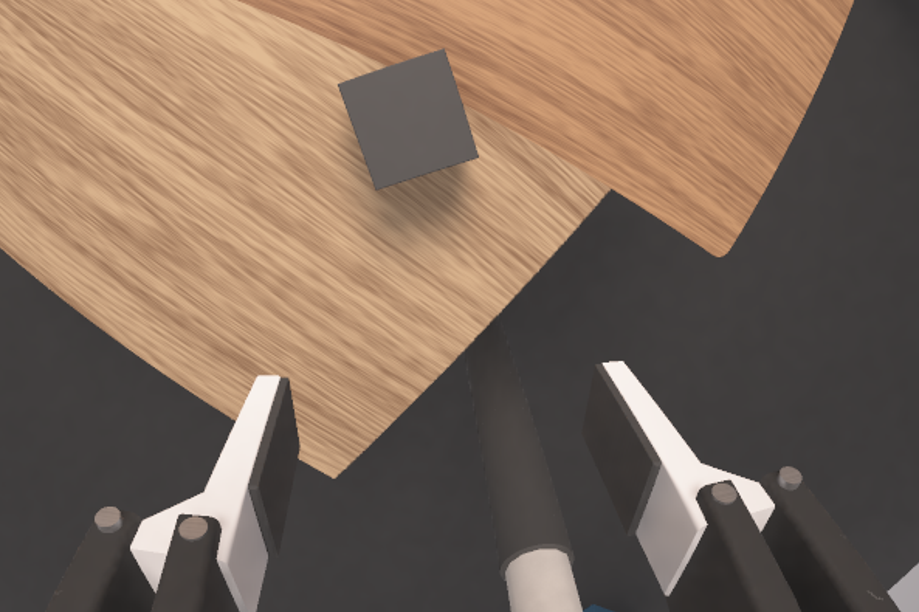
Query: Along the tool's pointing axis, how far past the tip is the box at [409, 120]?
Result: 222 mm ahead.
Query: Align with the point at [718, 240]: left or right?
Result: From what I can see, right.
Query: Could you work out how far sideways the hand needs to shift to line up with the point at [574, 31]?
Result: I'd say 123 mm to the right.
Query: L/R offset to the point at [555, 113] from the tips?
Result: 111 mm to the right to line up with the point at [555, 113].
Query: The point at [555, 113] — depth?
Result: The depth is 368 mm.
